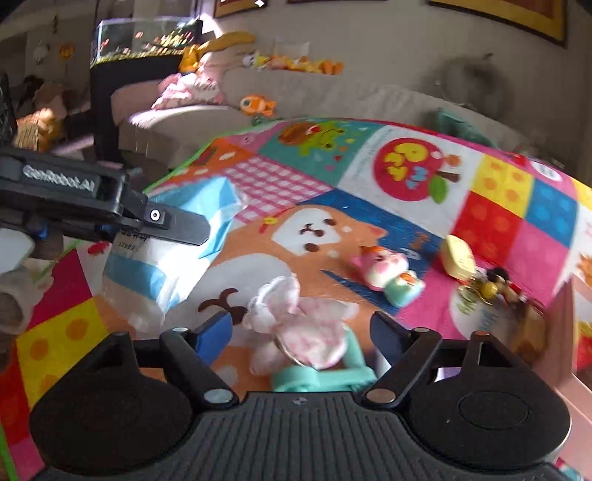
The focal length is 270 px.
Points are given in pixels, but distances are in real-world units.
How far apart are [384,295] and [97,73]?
2.277 m

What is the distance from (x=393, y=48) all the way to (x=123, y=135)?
1.732 metres

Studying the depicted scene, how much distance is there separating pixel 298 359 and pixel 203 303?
10.2 centimetres

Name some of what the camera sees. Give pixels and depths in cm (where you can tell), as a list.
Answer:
- pink box (566, 333)
- grey sofa (333, 100): 113.8 cm
- pig toy (389, 274): 23.4 cm
- yellow toy (459, 255): 27.7 cm

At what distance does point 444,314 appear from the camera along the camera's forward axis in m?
0.238

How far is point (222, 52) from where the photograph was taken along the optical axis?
1494 millimetres

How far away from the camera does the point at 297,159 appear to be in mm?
494

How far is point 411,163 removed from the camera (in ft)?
1.335

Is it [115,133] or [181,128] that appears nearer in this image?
[181,128]

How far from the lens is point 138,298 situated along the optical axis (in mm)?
135

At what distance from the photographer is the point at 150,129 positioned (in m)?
1.178

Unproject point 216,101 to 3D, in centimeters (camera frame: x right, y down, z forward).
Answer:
(-55.8, -99.1, 158.5)

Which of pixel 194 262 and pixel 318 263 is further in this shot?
pixel 318 263

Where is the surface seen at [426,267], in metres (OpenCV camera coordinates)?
(0.146, 0.020, 0.298)

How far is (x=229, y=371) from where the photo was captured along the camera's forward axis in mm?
171

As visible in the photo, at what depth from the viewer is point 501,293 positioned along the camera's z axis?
252mm

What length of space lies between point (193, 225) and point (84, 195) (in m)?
0.067

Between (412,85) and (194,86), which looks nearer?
(412,85)
